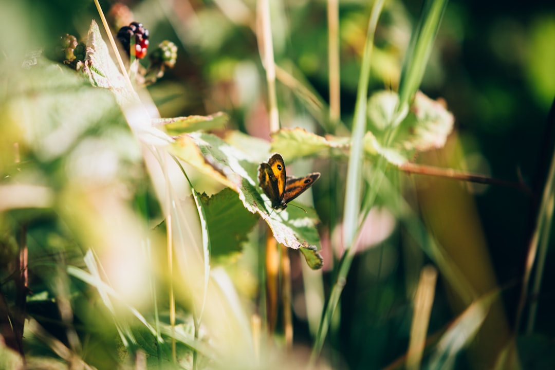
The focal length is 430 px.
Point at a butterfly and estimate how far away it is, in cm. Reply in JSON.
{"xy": [282, 182], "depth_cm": 19.9}
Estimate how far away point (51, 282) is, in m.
0.238
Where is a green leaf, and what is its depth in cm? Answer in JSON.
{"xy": [247, 186], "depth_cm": 19.3}
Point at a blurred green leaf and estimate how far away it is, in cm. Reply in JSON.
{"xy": [192, 123], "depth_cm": 21.3}
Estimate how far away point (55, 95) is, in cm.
20.2
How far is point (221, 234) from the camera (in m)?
0.219
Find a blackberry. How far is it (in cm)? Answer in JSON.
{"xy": [138, 40], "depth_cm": 20.4}
